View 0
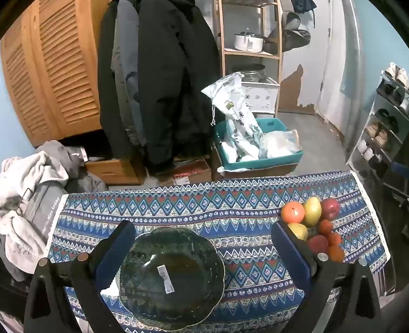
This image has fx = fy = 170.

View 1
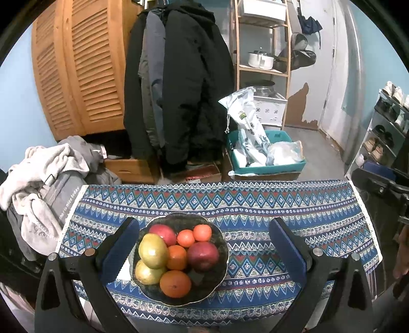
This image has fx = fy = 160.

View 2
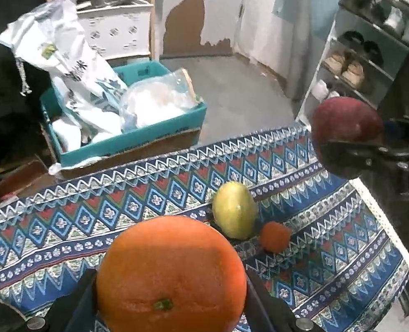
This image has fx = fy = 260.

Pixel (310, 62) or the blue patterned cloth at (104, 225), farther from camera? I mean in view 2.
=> Pixel (310, 62).
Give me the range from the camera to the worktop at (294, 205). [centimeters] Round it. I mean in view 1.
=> 46 centimetres.
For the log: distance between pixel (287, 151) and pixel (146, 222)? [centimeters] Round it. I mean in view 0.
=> 60 centimetres.
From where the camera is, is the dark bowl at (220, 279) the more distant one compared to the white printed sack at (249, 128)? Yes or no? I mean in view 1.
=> No.
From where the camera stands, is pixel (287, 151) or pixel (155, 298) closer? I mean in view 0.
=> Pixel (155, 298).
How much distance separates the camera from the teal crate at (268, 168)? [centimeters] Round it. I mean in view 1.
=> 62 centimetres.
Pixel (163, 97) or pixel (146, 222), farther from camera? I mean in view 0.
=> Pixel (163, 97).
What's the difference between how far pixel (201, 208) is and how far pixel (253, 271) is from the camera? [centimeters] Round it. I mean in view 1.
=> 16 centimetres.
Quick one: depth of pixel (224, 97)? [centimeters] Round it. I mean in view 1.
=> 61 centimetres.
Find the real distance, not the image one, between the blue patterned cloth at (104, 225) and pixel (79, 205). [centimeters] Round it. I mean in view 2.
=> 5 centimetres.
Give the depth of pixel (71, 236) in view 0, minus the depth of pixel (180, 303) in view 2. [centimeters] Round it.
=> 28 centimetres.
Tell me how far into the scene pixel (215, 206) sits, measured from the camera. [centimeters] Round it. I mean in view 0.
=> 43 centimetres.
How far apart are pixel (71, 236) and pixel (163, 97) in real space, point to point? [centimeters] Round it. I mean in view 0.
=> 54 centimetres.
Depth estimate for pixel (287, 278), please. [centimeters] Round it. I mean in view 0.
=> 29 centimetres.
